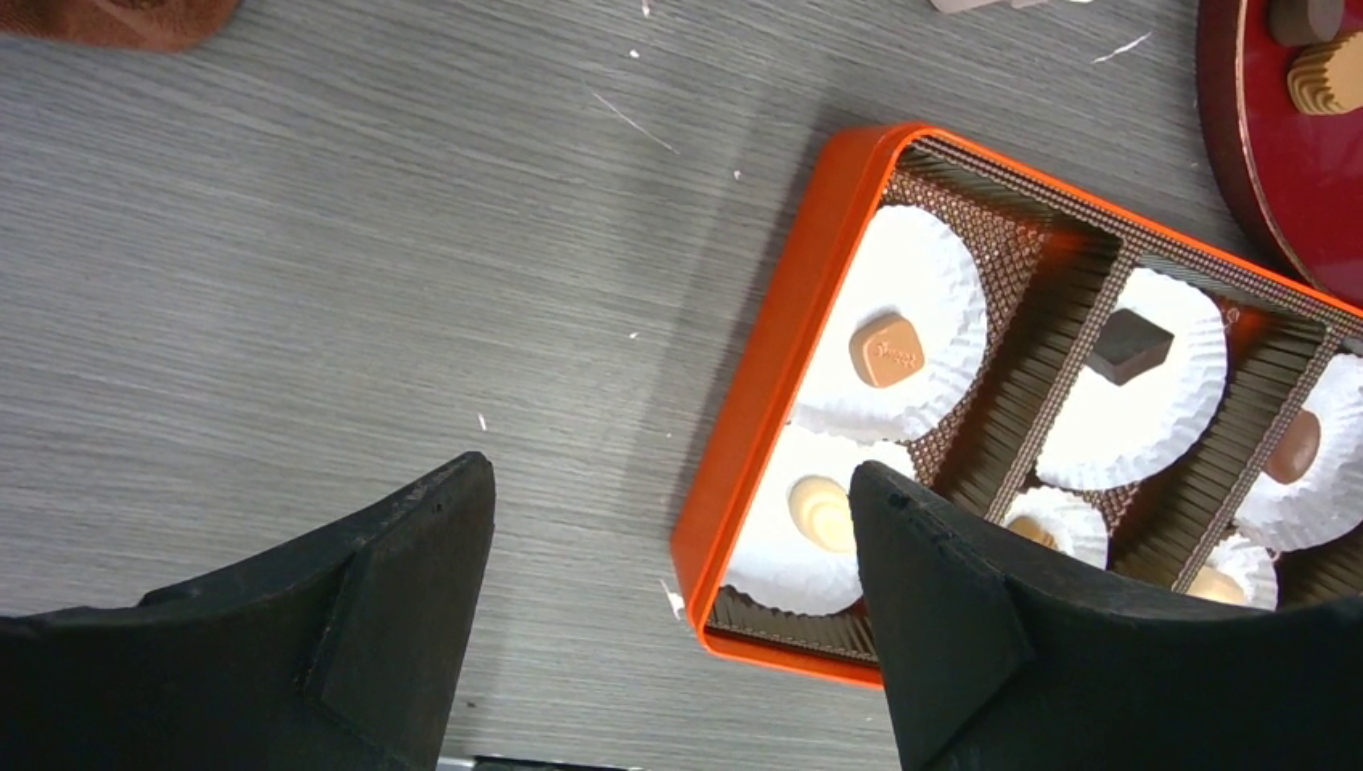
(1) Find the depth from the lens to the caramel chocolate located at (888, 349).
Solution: Around 27.9cm.
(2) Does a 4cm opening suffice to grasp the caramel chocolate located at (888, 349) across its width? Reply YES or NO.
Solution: YES.
